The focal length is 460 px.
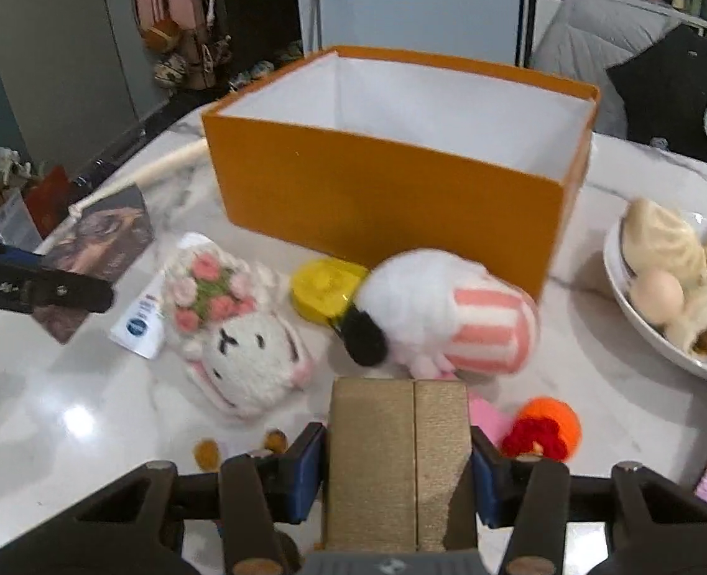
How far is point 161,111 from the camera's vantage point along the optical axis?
250.2 centimetres

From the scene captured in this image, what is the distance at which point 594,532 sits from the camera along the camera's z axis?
0.199 m

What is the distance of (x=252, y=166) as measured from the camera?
1.210ft

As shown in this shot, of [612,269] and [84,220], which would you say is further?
[612,269]

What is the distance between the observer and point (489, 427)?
242 millimetres

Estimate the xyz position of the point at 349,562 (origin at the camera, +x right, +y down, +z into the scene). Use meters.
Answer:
(-0.001, 0.037, 0.056)

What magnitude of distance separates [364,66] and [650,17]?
67.9 centimetres

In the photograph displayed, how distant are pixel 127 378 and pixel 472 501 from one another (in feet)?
0.962

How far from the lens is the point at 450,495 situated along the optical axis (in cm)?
10.7

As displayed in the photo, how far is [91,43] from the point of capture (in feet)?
6.483

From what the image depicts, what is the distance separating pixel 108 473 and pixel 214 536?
93 mm

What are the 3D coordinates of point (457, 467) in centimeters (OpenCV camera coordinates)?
(2.6, 4.6, 11.2)

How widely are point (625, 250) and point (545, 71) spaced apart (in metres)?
0.699

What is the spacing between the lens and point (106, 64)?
2125mm

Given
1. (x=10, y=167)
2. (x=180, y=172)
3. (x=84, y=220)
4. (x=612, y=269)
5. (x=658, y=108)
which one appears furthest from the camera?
(x=10, y=167)

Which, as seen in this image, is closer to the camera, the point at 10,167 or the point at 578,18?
the point at 578,18

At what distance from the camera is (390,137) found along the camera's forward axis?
0.479 meters
